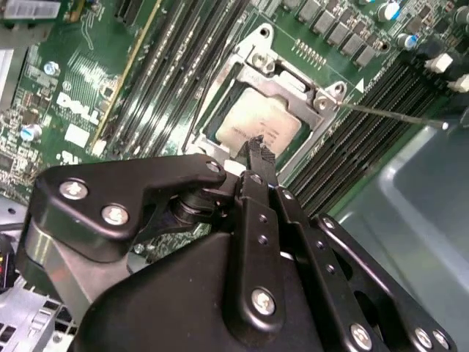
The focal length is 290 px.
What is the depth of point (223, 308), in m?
0.066
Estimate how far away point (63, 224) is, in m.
0.066
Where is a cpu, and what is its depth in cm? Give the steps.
Position in the image: (253, 121)
Edge pixels: (232, 108), (285, 148)
Size in pixels = √((285 - 232)² + (148 - 108)²) = 66 px
Real size ≈ 4.2 cm
Distance from the camera = focal length · real size / size in pixels = 290 · 4.2 / 66 = 18.5 cm
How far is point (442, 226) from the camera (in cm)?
15.0
